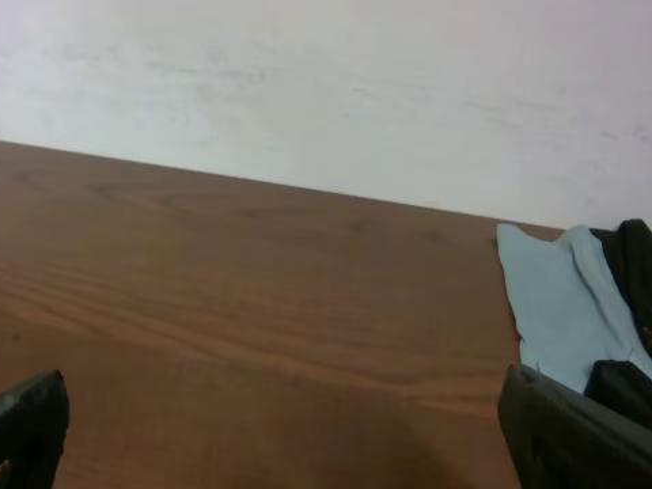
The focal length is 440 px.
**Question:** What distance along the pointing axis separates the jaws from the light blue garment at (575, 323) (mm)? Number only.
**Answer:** 265

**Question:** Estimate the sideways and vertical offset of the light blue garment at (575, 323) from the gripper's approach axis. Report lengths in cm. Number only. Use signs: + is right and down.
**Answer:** [27.0, 16.4]

